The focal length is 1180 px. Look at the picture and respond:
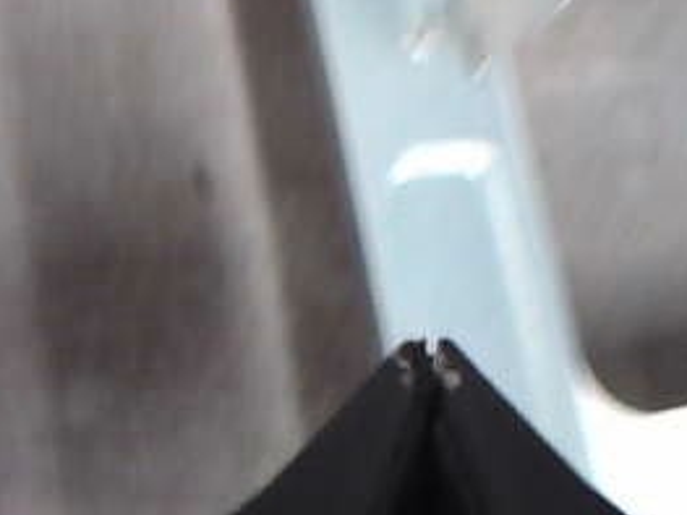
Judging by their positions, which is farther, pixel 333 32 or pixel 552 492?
pixel 333 32

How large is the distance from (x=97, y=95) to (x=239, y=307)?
0.046 m

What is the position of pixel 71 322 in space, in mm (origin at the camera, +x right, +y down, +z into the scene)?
(-46, 11, 207)

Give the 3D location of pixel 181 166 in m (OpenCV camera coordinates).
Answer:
(-0.030, -0.017, 0.221)

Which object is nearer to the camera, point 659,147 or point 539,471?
point 539,471

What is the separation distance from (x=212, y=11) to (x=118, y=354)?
0.069m

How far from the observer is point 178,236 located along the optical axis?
0.713ft

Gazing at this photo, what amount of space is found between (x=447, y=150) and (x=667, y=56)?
11.2cm

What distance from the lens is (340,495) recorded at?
96 millimetres

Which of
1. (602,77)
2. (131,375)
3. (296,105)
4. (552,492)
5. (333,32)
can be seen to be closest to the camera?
(552,492)

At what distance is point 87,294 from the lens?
20.9cm

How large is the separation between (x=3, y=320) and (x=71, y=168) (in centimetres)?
2.9

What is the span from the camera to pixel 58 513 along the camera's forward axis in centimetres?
19.9

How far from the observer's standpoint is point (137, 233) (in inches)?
8.44

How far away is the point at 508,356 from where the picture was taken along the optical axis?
179 millimetres

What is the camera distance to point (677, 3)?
27.7 centimetres

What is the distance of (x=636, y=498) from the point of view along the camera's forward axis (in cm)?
18.7

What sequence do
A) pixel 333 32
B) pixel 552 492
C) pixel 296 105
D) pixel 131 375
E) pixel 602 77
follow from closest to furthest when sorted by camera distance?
pixel 552 492 < pixel 333 32 < pixel 131 375 < pixel 296 105 < pixel 602 77

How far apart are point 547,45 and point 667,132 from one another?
0.035m

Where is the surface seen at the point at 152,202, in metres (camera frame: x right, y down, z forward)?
(-0.034, -0.010, 0.217)

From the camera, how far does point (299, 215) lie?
0.744 feet

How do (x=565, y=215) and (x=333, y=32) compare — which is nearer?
(x=333, y=32)

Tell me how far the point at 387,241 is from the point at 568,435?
4.0 cm
